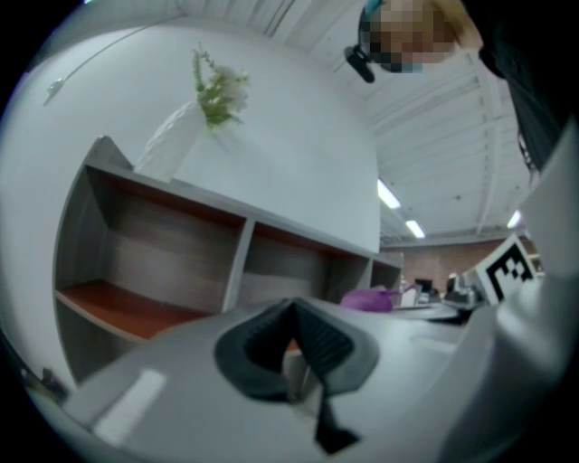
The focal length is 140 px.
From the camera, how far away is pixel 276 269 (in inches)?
13.38

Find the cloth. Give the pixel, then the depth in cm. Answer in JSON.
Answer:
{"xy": [369, 297], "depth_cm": 13.9}

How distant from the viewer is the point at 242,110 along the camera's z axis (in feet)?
1.106

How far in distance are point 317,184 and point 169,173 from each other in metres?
0.408

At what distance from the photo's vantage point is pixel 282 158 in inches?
15.31

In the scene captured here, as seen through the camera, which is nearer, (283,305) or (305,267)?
(283,305)

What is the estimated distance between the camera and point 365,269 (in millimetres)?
318

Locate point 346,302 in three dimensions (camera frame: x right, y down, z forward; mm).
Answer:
(71, 90, 154)

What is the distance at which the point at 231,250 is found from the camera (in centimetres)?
28.8

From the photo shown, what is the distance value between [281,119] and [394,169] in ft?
7.477

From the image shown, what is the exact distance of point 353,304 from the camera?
0.146 metres

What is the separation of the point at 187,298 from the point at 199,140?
1.244 ft

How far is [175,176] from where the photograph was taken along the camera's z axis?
0.793 ft

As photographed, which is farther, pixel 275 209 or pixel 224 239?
pixel 275 209

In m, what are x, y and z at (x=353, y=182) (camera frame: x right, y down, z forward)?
(0.281, -0.224, 0.562)

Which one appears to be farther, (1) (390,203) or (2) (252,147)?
(1) (390,203)

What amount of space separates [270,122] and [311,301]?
51.4cm

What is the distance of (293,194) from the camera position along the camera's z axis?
0.393 meters
